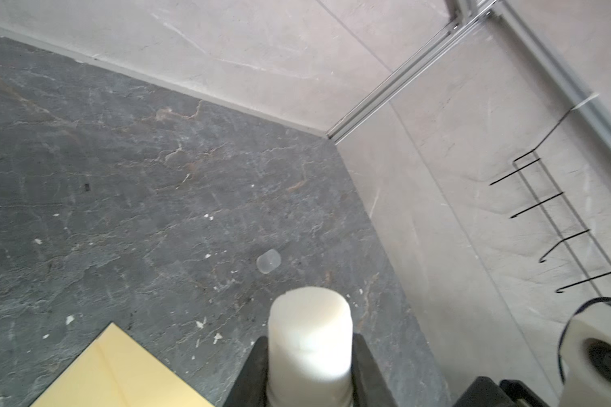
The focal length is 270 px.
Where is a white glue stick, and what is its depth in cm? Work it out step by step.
Position in the image: (310, 316)
Opposite edges: (268, 370), (350, 370)
Span in pixels = 350 - 268 = 82 px
True span ≈ 2.1 cm
Depth = focal length × true span / span in pixels = 270 × 2.1 / 82 = 6.9 cm
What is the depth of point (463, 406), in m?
0.160
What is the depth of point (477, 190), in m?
0.626
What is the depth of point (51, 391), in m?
0.199
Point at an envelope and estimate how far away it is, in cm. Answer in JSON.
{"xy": [116, 406], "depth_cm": 21.9}
